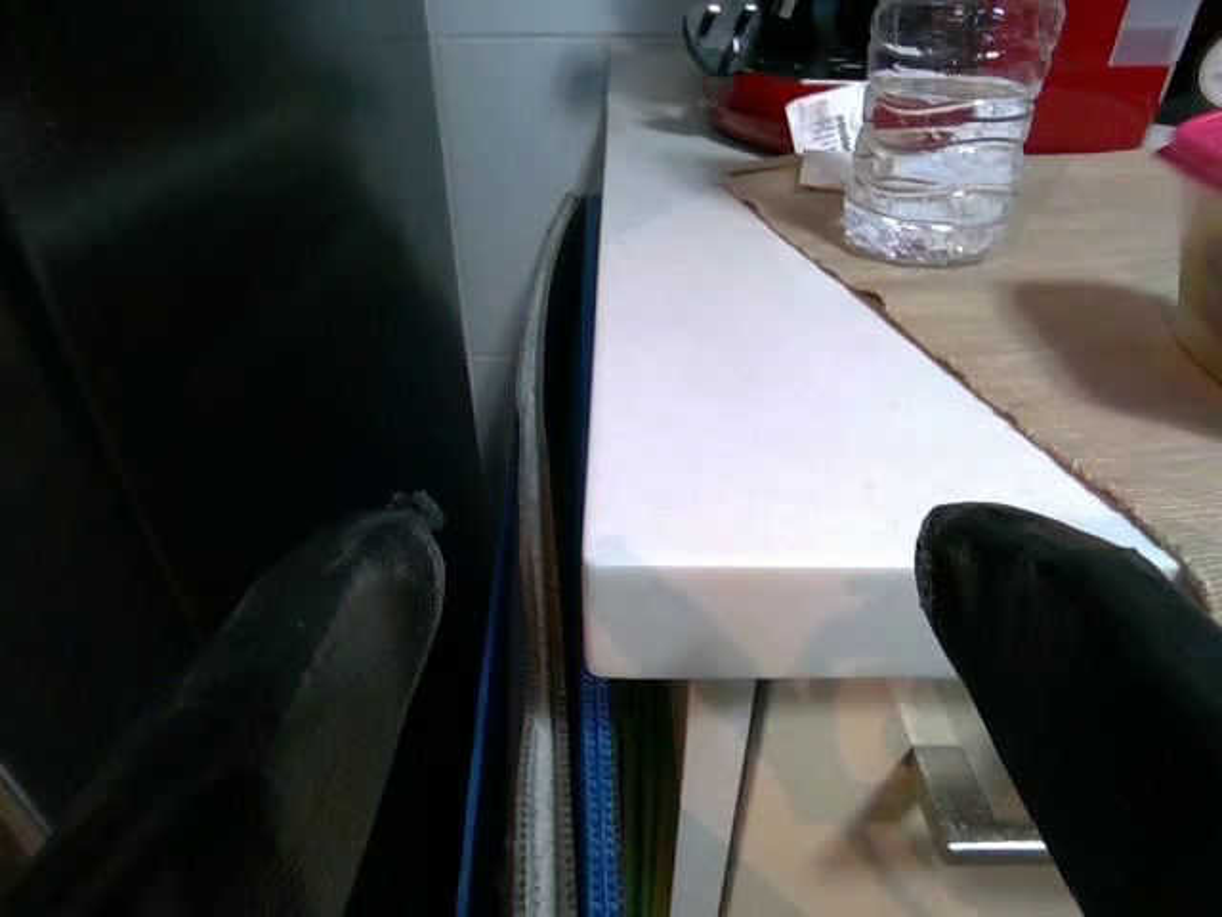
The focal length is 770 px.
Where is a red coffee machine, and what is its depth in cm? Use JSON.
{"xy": [766, 52], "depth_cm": 46.1}
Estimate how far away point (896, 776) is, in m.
0.226
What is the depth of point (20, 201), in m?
0.169
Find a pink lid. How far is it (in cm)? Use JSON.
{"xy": [1194, 151], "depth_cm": 19.5}
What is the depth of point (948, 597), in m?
0.095
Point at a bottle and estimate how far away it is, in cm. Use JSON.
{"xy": [957, 65], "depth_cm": 26.4}
